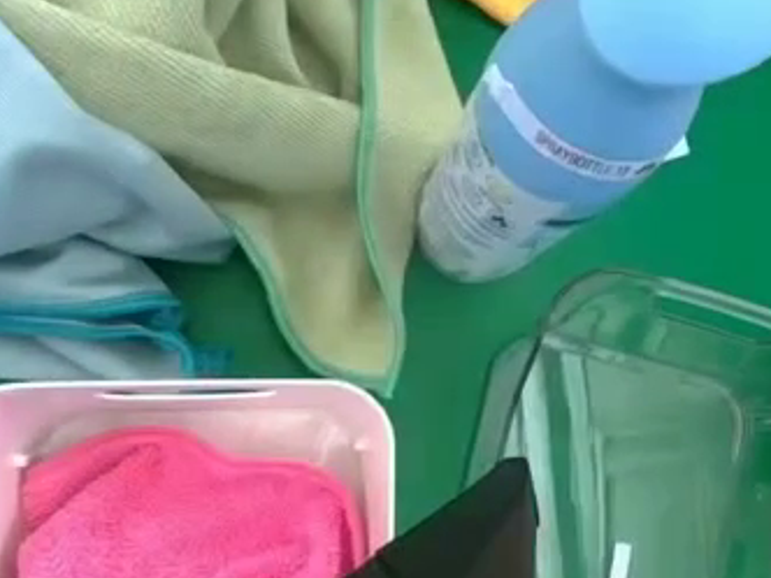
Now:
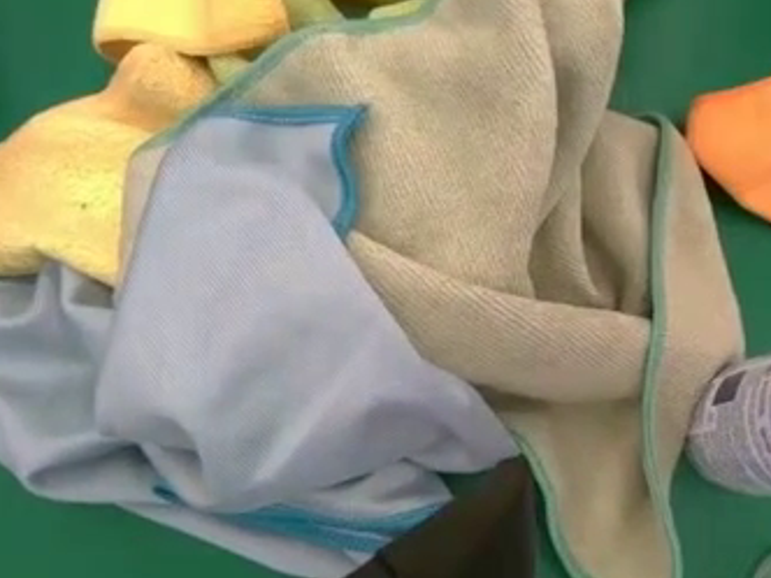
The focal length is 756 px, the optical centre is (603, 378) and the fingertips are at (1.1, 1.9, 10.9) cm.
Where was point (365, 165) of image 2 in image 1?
out of view
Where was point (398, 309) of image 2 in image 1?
[46, 56]
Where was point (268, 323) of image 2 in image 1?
out of view
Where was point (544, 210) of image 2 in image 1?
out of view
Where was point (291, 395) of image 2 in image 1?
out of view
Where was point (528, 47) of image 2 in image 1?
out of view
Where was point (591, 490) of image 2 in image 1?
[318, 281]
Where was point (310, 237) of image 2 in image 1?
out of view
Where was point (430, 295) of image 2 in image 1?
[83, 43]
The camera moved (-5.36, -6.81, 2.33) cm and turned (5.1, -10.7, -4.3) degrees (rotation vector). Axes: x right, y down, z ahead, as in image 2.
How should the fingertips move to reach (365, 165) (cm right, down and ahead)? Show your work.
In image 1: out of view, so can't triangulate
Estimated depth ≈ 26.1 cm
Right of the camera = (x - centre x) * depth / focal length = (365 - 603) * 26.1 / 756 = -8.2 cm
Down from the camera = (y - centre y) * depth / focal length = (165 - 378) * 26.1 / 756 = -7.4 cm
Offset = (right, down, depth) - fingertips = (-8.2, -7.4, 26.1) - (1.1, 1.9, 10.9) = (-9.3, -9.3, 15.2) cm
Would closing now pinch that exact spot? no
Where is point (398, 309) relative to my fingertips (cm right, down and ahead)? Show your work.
In image 1: (46, 56)
Lens distortion: small
Without the rotation = (46, 56) rotated by (-5.1, 10.7, 4.3) degrees = (272, 131)
Shift in y = 131 - 309 = -178 px
Pixels from centre = 131 - 378 = -247 px
Depth = (focal length * move down - pixels from centre * move ahead) / shift = (756 * (-6.81) - (-247) * 2.33) / (-178) = (-5148.36 - (-575.51)) / (-178) = -4572.85 / (-178) = 25.7 cm
Right of the camera = (x - centre x) * depth / focal length = (398 - 603) * 25.7 / 756 = -7.0 cm
Down from the camera = (y - centre y) * depth / focal length = (309 - 378) * 25.7 / 756 = -2.3 cm
Offset = (right, down, depth) - fingertips = (-7.0, -2.3, 25.7) - (1.1, 1.9, 10.9) = (-8.1, -4.2, 14.8) cm
Would closing now pinch that exact spot? no
